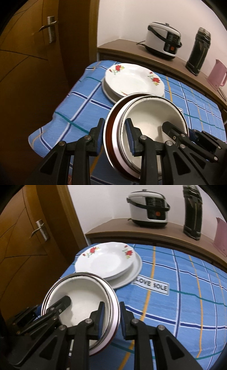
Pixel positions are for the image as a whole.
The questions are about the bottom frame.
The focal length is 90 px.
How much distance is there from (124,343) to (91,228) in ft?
1.87

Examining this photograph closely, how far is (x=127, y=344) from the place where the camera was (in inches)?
4.87

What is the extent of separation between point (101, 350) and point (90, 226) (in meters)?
0.56

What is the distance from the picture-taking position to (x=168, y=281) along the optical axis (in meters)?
0.19

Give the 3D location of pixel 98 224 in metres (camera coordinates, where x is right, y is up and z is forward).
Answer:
(-0.087, 0.396, 0.501)

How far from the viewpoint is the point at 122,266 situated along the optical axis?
0.22 metres

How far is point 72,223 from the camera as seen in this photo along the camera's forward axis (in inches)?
12.95

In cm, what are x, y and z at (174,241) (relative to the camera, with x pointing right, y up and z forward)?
(26.4, 16.7, 25.8)

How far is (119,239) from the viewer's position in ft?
1.25

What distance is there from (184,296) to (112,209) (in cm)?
79.9

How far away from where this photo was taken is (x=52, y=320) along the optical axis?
69 millimetres

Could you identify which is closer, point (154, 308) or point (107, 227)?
point (154, 308)

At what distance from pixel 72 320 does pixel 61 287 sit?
0.06m

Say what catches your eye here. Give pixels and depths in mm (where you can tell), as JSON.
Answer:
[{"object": "wider plain plate", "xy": [136, 270], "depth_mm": 226}, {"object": "rice cooker", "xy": [149, 209]}, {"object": "blue checked cloth", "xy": [184, 298], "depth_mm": 149}]

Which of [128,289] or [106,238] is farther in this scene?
[106,238]

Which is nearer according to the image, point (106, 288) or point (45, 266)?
point (106, 288)

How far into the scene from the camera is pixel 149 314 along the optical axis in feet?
0.50
